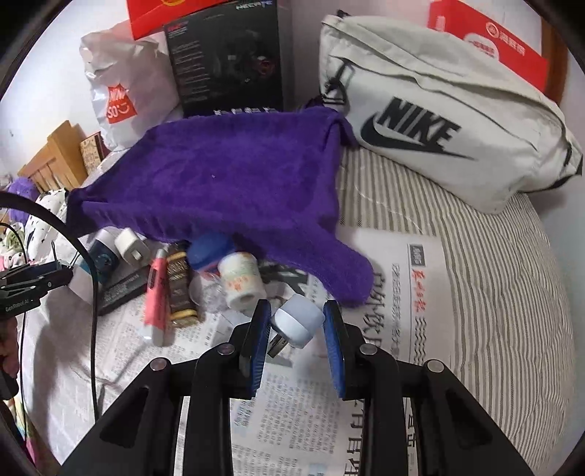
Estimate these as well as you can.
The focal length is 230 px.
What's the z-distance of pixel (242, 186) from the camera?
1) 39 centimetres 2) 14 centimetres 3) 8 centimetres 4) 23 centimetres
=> 4)
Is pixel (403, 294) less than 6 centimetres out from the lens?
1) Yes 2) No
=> 2)
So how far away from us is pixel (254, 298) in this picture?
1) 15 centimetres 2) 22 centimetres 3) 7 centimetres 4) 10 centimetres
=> 1)
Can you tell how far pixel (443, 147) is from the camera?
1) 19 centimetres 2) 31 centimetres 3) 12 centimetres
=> 1)
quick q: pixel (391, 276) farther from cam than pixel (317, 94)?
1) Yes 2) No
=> 2)
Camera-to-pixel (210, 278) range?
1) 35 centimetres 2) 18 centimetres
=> 2)
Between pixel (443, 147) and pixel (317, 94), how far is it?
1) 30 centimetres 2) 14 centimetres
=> 1)
